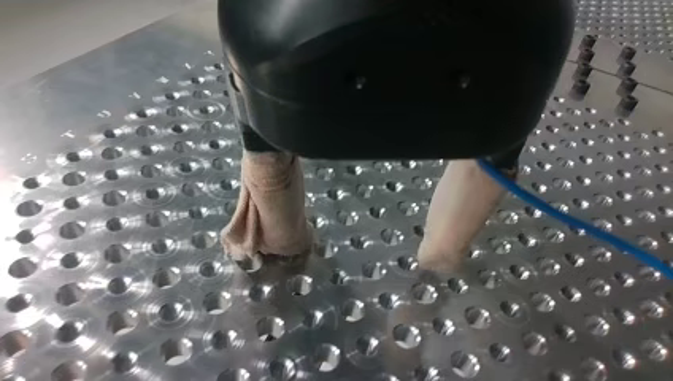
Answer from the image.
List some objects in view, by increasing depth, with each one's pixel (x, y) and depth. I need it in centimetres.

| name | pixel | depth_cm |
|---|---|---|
| black metal bolt | [627, 103] | 30.7 |
| black metal bolt | [580, 89] | 31.6 |
| black metal bolt | [626, 88] | 32.9 |
| black metal bolt | [583, 70] | 33.9 |
| black metal bolt | [626, 69] | 35.1 |
| black metal bolt | [584, 56] | 35.7 |
| black metal bolt | [627, 53] | 37.0 |
| black metal bolt | [588, 42] | 37.9 |

